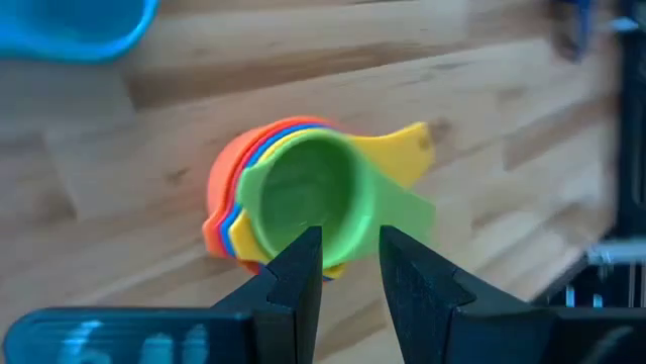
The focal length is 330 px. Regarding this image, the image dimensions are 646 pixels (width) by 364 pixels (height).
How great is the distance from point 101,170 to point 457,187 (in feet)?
0.931

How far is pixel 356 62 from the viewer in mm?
235

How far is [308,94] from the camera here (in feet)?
0.717

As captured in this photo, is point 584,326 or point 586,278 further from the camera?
point 586,278

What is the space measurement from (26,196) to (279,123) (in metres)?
0.122

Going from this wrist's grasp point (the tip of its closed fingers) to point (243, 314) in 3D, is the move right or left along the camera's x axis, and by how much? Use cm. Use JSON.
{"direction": "left", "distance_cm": 1.9}

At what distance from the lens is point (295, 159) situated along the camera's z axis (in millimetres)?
157

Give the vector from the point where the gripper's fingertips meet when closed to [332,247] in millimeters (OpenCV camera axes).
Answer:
(-6, 14, 63)

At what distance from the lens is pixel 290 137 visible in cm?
14.7

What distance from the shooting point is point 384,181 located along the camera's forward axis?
0.583 ft

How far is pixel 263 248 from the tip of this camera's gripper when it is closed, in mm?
52

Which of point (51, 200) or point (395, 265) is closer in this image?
point (395, 265)

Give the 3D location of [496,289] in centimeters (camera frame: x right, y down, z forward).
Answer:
(3.4, 2.1, 6.5)

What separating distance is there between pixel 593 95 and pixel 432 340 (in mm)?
536

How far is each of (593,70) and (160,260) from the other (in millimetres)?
555

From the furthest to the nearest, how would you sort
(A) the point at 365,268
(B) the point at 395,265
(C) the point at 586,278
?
(C) the point at 586,278 → (A) the point at 365,268 → (B) the point at 395,265

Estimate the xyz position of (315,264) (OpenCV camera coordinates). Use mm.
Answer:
(-2, 19, 79)

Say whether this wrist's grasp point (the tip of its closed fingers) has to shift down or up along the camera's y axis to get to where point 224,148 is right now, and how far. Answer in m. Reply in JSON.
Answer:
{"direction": "up", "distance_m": 0.040}

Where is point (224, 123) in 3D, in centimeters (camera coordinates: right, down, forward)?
(-5.9, -3.6, 19.3)

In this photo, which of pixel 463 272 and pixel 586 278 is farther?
pixel 586 278

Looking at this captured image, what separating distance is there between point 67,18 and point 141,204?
92 mm

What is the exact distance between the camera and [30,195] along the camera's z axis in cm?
15.1

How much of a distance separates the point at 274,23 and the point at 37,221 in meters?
0.164

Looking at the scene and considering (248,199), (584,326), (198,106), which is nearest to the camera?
(584,326)

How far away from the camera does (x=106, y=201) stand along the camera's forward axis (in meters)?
0.167

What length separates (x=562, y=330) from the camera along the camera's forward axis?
0.119 feet

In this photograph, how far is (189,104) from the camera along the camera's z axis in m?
0.181
